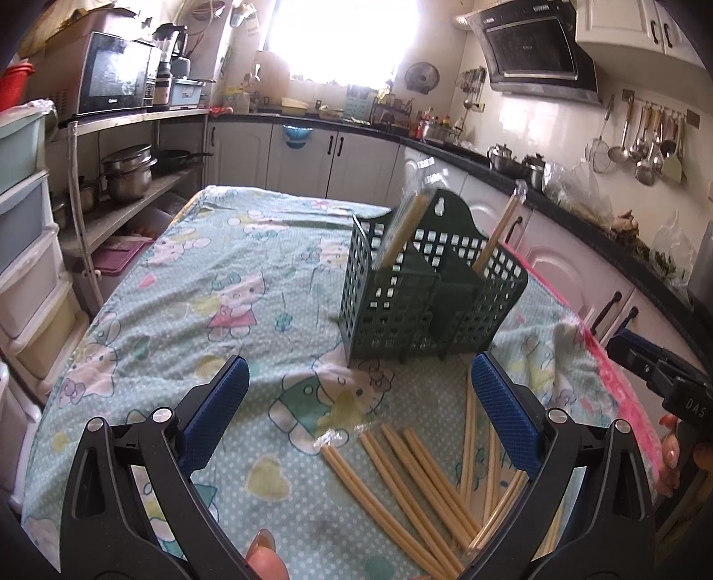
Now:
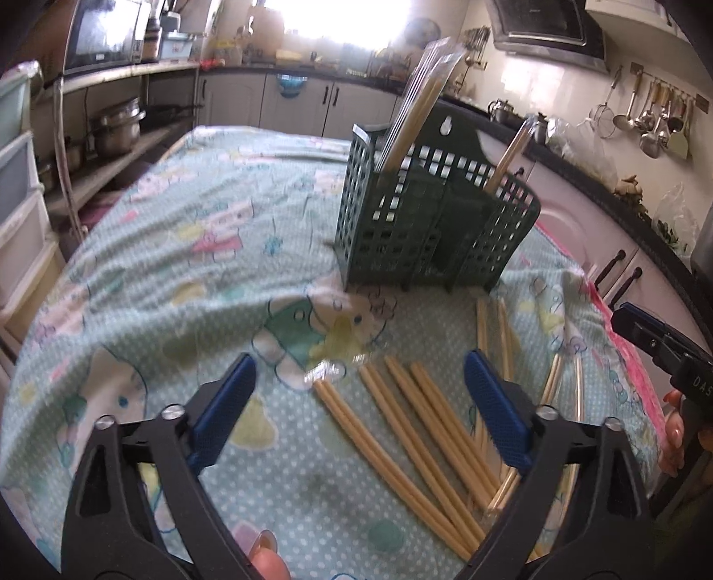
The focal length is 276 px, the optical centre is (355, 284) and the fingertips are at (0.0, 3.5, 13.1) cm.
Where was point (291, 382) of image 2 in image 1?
[302, 446]
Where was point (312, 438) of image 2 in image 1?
[319, 492]
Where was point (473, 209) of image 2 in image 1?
[462, 291]
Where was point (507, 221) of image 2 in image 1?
[496, 294]
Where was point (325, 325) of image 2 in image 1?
[330, 398]
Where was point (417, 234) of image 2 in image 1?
[411, 317]
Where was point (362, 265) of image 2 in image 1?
[363, 344]
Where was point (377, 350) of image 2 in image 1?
[375, 419]
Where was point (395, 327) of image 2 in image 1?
[392, 397]
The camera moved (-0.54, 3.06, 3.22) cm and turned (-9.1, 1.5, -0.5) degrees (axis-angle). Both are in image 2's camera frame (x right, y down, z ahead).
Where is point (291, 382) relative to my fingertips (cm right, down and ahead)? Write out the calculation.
Match in image 1: (302, 446)
Lens distortion: too large to triangulate
Depth ≈ 16.4 cm
Right of the camera ≈ -4.1 cm
Down from the camera ≈ 6.2 cm
From the fingertips = (right, down, depth) - fingertips = (-4.1, 6.2, 16.4) - (0.0, 3.5, 13.1) = (-4.1, 2.7, 3.3) cm
Between the fingers? no
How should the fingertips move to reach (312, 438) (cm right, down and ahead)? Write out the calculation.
Match in image 1: (319, 492)
Lens distortion: too large to triangulate
Depth ≈ 13.8 cm
Right of the camera ≈ -2.5 cm
Down from the camera ≈ 8.7 cm
From the fingertips = (right, down, depth) - fingertips = (-2.5, 8.7, 13.8) - (0.0, 3.5, 13.1) = (-2.5, 5.2, 0.7) cm
Between the fingers? no
